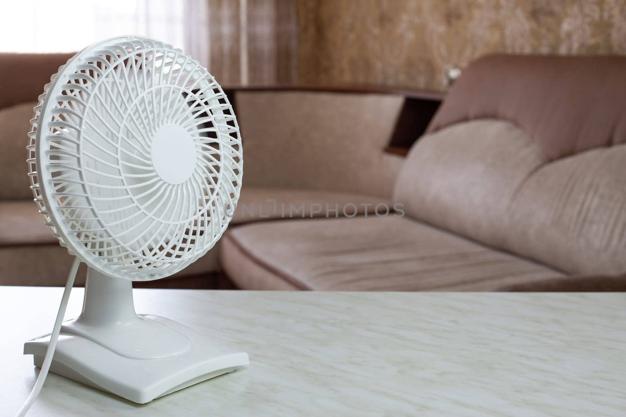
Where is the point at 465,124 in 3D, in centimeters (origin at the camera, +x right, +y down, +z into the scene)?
(50, -27, 207)

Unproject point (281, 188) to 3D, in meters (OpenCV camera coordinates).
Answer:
(-0.14, -0.09, 2.83)

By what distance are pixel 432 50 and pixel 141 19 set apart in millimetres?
1788

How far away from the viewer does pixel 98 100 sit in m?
0.47

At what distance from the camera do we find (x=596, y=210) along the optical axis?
1491 millimetres

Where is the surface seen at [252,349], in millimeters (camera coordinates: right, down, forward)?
(-53, 124, 558)

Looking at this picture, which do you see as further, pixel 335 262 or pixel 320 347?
pixel 335 262

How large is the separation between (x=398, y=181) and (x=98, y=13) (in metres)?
2.30

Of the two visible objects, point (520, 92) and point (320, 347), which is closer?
point (320, 347)

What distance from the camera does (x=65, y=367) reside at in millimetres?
490

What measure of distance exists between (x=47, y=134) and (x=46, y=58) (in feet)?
7.59

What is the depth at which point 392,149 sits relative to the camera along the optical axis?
8.55 feet

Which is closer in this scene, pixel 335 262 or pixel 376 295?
pixel 376 295

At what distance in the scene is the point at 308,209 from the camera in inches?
93.9

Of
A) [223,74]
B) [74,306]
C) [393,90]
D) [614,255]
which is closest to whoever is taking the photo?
[74,306]

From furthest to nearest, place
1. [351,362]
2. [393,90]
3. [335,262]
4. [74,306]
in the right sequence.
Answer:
[393,90], [335,262], [74,306], [351,362]

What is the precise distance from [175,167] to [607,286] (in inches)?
31.6

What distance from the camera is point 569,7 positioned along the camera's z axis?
221cm

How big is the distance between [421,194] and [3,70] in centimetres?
167

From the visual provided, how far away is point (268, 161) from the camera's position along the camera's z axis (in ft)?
9.34

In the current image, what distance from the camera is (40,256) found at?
213 cm

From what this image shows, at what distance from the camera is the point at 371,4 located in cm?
333

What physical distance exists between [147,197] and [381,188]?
7.35 ft
